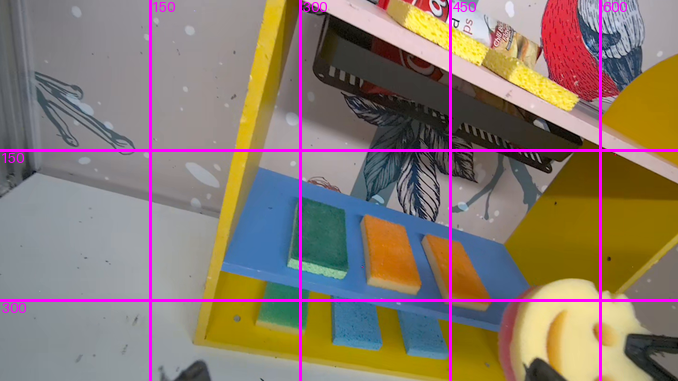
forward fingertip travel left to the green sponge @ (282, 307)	28.0 centimetres
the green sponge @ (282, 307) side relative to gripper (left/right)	left
